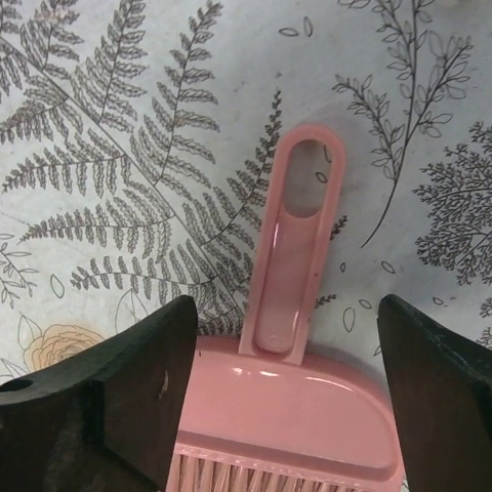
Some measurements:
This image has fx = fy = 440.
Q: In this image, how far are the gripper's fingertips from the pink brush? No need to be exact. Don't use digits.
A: Two inches
